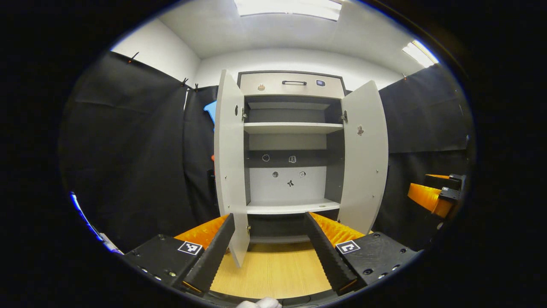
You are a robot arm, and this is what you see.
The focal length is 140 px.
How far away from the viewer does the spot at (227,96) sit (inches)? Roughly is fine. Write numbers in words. fourteen inches
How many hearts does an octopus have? Three.
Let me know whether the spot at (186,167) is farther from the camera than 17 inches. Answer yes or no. yes
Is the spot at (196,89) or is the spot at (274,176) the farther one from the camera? the spot at (196,89)
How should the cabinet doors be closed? Swing them gently inward on their hinges.
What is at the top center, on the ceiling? It's a bright ceiling light.
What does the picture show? A fisheye view from a gripper with orange-lined fingers, facing an open, mostly empty cabinet with black curtains on either side.
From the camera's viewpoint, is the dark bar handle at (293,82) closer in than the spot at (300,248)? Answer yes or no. yes
